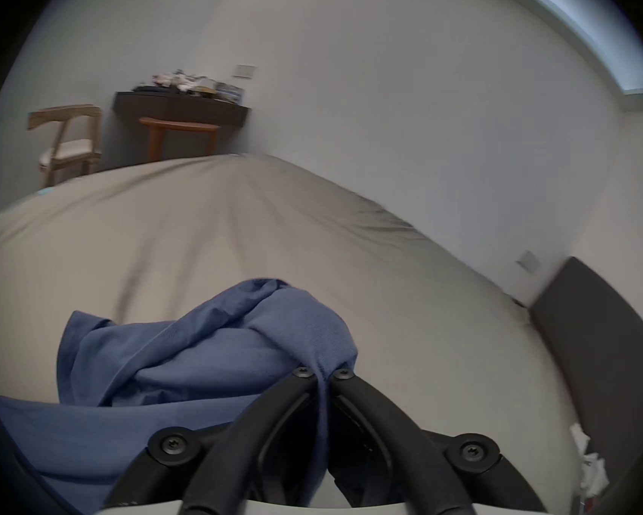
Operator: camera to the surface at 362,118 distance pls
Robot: 97.2 centimeters
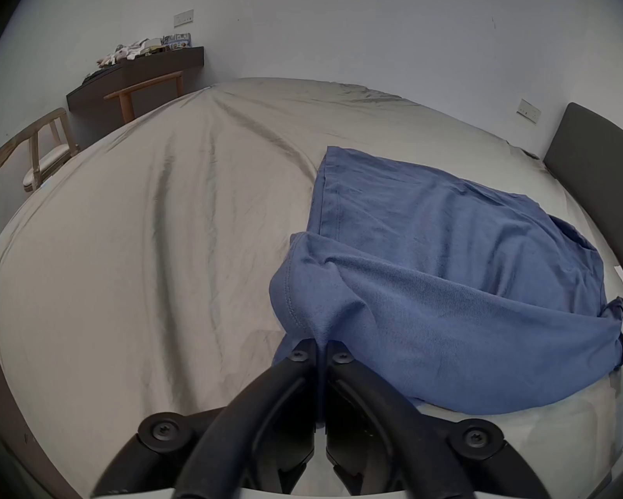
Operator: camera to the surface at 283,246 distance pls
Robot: 20.7 centimeters
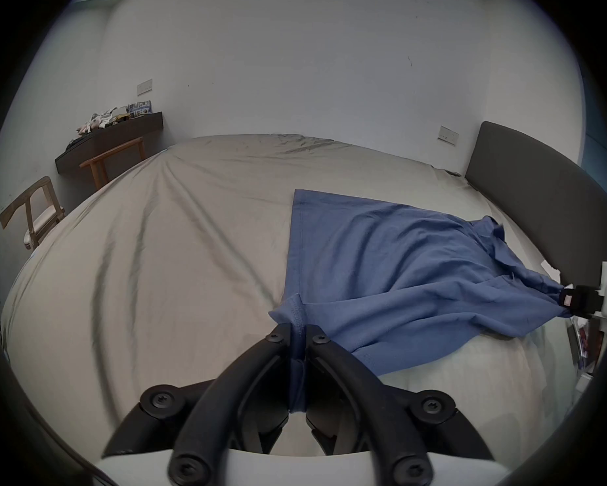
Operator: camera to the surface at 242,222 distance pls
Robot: 30.5 centimeters
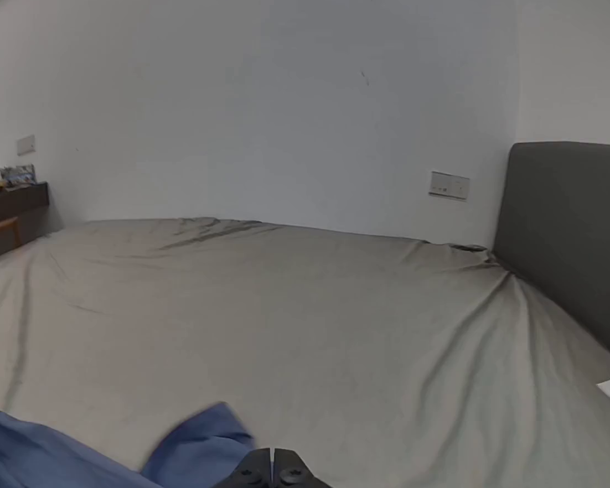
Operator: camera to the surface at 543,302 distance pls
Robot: 76.2 centimeters
